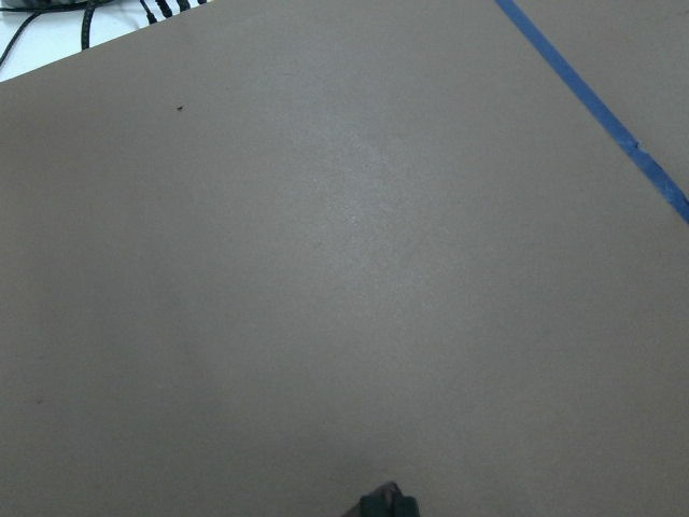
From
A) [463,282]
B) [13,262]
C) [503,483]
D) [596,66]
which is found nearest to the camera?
[503,483]

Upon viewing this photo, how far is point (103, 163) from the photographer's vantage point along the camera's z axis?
290 mm

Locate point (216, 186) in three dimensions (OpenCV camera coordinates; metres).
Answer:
(-0.072, -0.039, 0.279)

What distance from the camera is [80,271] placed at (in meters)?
0.262

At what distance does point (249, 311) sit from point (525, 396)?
13.5 cm

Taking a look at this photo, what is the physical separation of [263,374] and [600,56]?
0.880 feet

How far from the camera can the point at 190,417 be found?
22.8 centimetres

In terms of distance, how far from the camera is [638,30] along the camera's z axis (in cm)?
30.5

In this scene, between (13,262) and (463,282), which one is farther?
(13,262)

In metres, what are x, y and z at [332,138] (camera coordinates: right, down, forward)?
(-0.008, -0.068, 0.287)

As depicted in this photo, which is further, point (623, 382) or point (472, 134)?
point (472, 134)

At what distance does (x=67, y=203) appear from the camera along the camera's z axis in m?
0.281

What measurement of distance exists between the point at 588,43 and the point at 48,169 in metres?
0.332

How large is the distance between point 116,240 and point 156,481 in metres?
0.126

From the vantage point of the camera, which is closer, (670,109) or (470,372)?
(470,372)

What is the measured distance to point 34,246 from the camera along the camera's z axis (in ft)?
0.887

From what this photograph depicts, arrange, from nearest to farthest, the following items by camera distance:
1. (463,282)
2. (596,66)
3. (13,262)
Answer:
(463,282) → (13,262) → (596,66)

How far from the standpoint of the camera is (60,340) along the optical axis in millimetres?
247

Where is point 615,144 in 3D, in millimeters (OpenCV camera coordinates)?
(148, -61, 272)

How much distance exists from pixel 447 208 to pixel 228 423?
152 mm

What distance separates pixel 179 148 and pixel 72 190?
0.064 metres

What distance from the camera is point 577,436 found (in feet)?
0.700

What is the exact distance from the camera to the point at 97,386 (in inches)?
9.31
